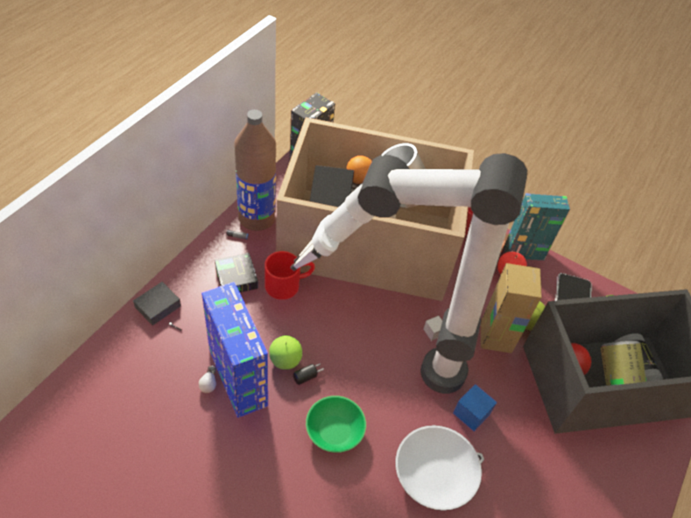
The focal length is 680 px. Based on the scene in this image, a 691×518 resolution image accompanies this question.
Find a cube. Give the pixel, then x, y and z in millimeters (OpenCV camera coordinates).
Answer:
[433,327], at (184, 144, 1435)

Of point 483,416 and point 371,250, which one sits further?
point 371,250

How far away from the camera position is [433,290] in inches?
58.94

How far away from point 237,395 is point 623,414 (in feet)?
2.413

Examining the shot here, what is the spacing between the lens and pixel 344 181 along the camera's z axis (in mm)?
1451

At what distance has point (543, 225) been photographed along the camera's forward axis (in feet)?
4.984

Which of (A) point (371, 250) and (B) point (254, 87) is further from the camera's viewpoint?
(B) point (254, 87)

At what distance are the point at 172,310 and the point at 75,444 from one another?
0.325 metres

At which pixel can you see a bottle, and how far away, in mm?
(256, 174), 1456 mm

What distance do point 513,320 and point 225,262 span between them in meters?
0.624

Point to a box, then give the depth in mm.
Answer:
[511,307], 1326 mm

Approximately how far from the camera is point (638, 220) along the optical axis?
2744 mm

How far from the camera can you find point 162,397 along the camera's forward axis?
1319 mm

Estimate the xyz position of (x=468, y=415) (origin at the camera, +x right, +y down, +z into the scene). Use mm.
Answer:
(237, 299, 1310)

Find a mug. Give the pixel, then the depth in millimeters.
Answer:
(282, 269), 1516 millimeters

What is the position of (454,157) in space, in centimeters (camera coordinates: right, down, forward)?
(24.1, -22.7, 152.0)

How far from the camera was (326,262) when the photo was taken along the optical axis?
1491mm

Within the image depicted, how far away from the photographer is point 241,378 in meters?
1.194

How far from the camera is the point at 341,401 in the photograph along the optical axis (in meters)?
1.318

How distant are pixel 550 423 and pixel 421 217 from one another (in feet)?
1.878
